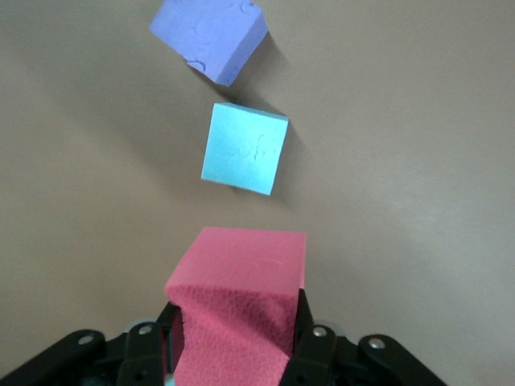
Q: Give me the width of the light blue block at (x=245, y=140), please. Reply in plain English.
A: 5.8 centimetres
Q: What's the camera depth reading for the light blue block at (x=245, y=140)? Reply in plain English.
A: Depth: 24.3 centimetres.
